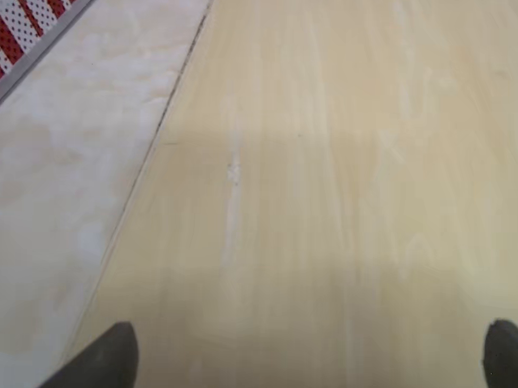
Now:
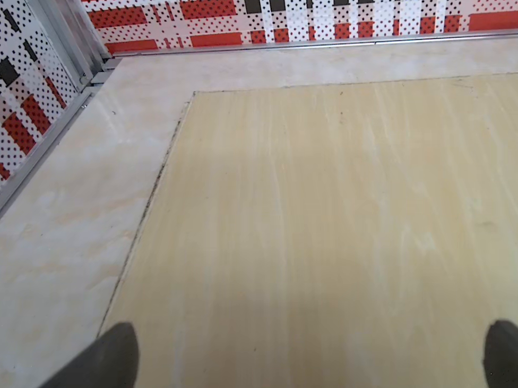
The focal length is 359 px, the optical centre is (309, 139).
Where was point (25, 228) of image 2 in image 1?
[75, 58]
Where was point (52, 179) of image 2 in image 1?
[95, 25]
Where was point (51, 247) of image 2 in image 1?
[102, 73]
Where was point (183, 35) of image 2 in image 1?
out of view
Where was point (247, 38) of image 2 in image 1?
out of view
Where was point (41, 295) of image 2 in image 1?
[98, 105]
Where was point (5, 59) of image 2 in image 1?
out of view
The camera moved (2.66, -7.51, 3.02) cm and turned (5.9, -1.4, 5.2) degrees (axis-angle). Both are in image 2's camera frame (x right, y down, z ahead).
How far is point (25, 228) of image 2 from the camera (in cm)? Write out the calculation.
Match in image 1: (75, 58)
Lens distortion: small, but non-square pixels can throw off triangulation
Depth by eye ≈ 26.2 cm
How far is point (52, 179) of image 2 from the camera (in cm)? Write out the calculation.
Match in image 1: (95, 25)
Lens distortion: small, but non-square pixels can throw off triangulation
Depth by eye ≈ 29.6 cm
